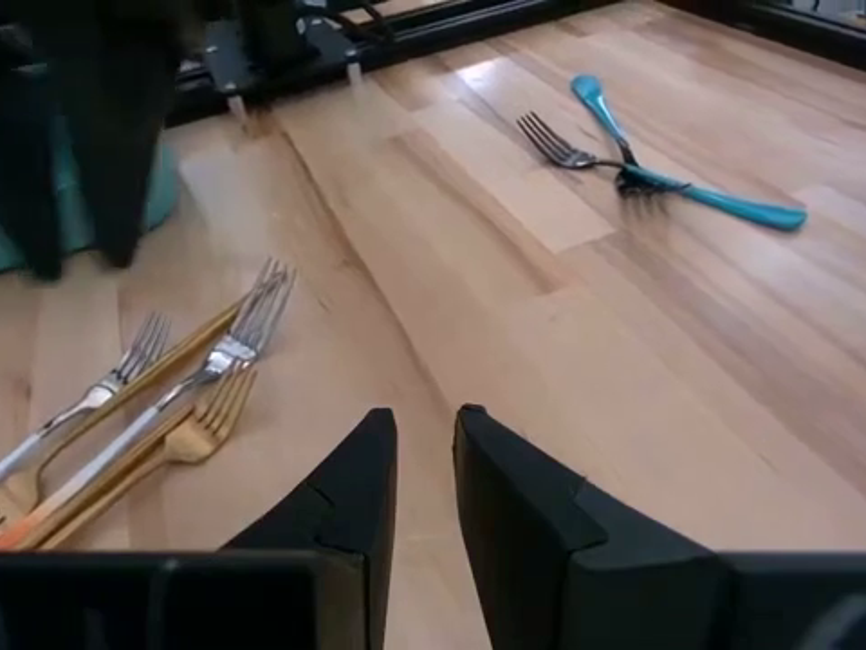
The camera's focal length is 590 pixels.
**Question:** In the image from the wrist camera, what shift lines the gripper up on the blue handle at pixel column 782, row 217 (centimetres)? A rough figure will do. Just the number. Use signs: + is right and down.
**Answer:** +20, +0

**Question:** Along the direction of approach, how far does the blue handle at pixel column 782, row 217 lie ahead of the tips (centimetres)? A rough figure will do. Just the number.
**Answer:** 21

